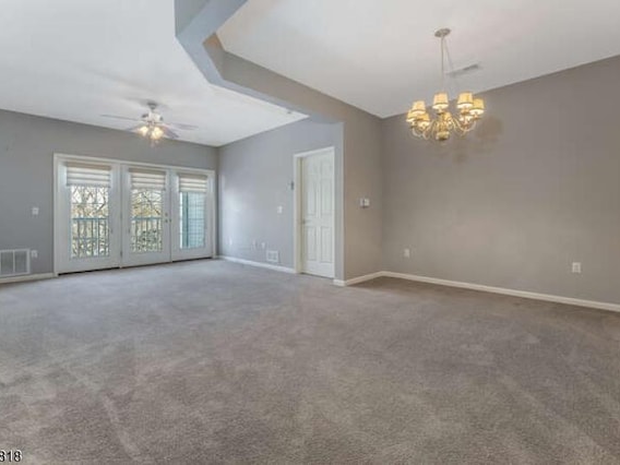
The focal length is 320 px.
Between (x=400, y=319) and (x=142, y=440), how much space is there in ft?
8.37

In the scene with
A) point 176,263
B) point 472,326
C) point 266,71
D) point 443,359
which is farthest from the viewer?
point 176,263

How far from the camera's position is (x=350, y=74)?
4.01m

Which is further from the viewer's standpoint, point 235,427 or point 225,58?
point 225,58

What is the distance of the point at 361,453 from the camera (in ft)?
4.97

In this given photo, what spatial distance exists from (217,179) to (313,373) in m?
6.53

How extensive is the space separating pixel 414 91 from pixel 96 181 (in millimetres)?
5894

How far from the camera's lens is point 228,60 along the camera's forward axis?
11.5ft

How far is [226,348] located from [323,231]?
337 cm

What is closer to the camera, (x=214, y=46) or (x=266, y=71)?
(x=214, y=46)

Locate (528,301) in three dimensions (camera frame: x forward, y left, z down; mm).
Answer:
(4020, -2744, 868)

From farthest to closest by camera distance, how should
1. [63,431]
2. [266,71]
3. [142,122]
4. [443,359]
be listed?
[142,122] > [266,71] > [443,359] > [63,431]

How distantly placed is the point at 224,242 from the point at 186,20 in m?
5.74

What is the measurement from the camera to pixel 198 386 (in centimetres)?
208

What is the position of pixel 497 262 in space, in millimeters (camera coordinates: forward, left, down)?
(4489, -2620, 419)

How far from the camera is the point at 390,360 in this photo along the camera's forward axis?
2.46m

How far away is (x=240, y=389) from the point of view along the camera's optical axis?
6.76 ft

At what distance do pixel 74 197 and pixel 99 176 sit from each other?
0.58m

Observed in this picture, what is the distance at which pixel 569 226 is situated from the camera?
3907 mm

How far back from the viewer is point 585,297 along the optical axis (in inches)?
151

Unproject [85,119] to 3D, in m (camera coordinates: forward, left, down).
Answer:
(5.79, 4.01, -2.02)

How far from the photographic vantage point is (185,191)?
7.45 metres

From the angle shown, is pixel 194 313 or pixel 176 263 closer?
pixel 194 313
